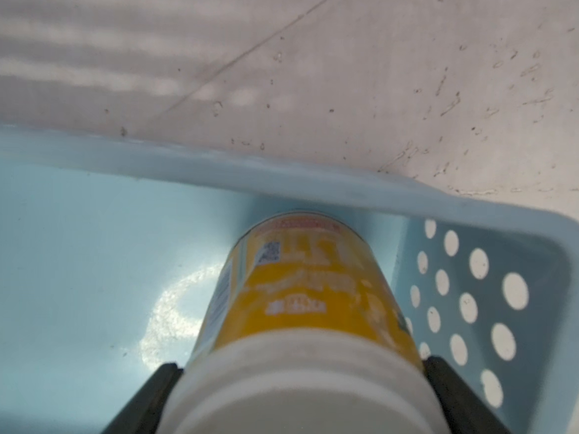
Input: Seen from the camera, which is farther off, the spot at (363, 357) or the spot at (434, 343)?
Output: the spot at (434, 343)
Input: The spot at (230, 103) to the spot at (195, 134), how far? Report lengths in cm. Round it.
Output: 2 centimetres
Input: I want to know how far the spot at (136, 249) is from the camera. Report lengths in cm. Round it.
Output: 16 centimetres
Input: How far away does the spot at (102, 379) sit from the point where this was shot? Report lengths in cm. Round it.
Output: 18 centimetres
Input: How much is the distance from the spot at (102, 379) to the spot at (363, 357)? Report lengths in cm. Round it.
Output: 16 centimetres
